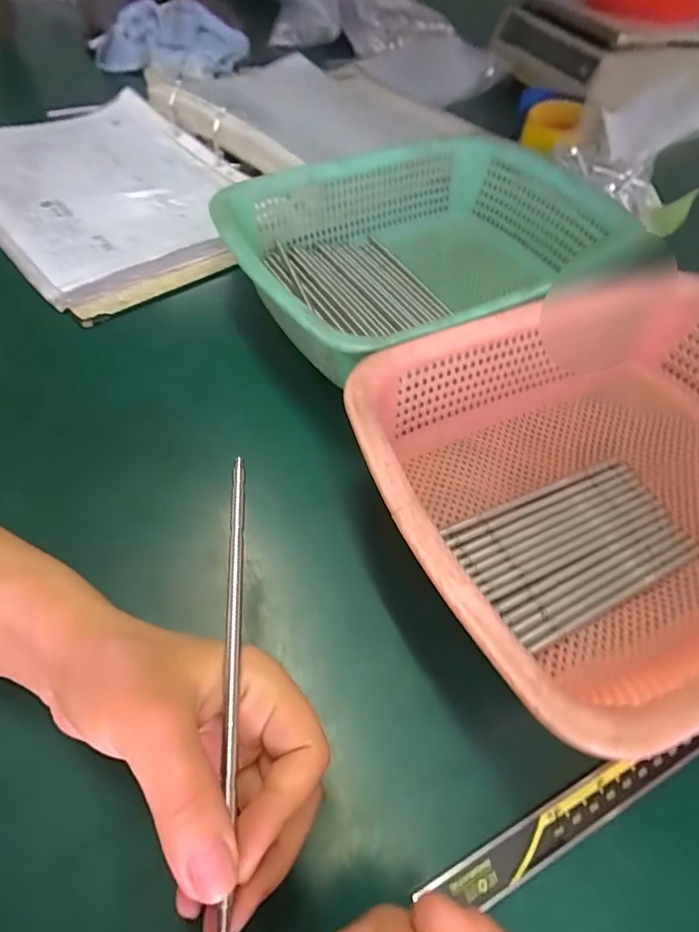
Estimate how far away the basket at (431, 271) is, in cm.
39.7
